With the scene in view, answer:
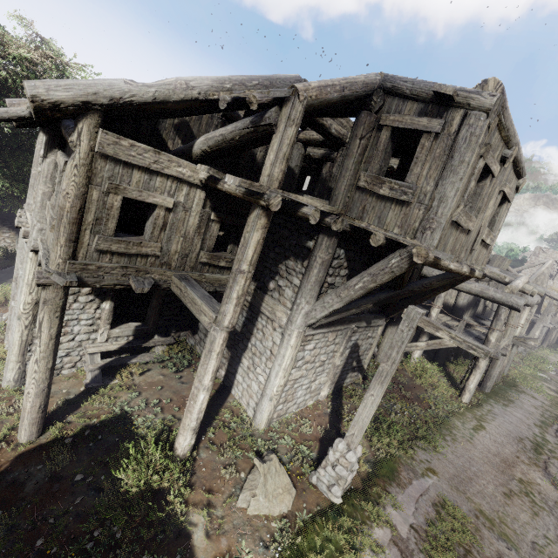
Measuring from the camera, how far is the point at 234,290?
218 inches

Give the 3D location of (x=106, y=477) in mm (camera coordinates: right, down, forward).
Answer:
(-3621, 4171, 5867)

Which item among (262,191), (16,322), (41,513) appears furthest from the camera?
(16,322)

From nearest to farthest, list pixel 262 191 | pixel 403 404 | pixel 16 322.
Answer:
pixel 262 191 → pixel 16 322 → pixel 403 404

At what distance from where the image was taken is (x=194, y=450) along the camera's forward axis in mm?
6871

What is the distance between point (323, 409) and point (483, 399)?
8.77 meters

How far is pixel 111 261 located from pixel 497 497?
1153cm

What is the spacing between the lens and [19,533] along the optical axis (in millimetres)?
4895

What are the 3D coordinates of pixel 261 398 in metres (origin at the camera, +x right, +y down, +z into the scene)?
(-0.47, 3.33, 7.75)

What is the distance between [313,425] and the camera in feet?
27.6

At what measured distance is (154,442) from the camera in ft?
22.3

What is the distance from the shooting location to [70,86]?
4660 millimetres

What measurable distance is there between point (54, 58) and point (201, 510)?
46.5 feet

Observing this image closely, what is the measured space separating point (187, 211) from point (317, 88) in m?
3.92

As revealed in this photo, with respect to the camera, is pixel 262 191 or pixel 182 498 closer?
pixel 262 191

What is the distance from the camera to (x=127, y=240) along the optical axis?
623cm

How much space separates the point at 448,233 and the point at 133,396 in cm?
911

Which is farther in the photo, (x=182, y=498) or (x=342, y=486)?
(x=342, y=486)

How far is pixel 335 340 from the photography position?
877 cm

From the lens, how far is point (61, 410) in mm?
7305

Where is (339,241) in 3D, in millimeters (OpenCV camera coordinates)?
(1538, -941, 7082)

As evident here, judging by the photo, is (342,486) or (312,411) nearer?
(342,486)

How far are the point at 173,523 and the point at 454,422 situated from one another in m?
9.71
